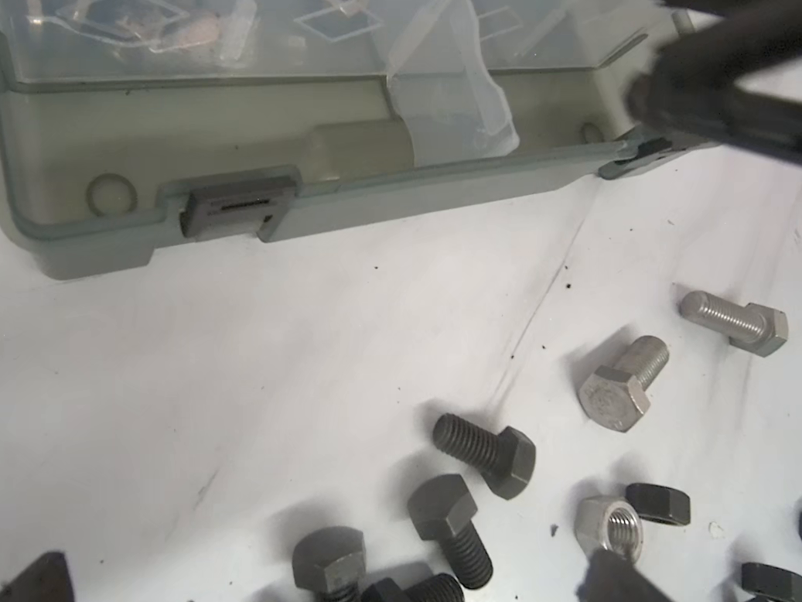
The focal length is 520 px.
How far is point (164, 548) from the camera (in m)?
0.155
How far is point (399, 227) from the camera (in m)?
0.217
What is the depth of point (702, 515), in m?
0.244
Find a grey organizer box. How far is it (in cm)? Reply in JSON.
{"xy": [381, 49], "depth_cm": 20.9}
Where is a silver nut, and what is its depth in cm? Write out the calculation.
Pixel: (609, 526)
Opposite edges: (575, 522), (641, 532)
Apparent size = sqrt((641 - 575)^2 + (532 - 522)^2) = 67 px
True size: about 2.8 cm
Depth = focal length * true size / apparent size = 520 * 2.8 / 67 = 21.7 cm
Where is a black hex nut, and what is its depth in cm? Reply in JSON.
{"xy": [768, 581], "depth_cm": 23.2}
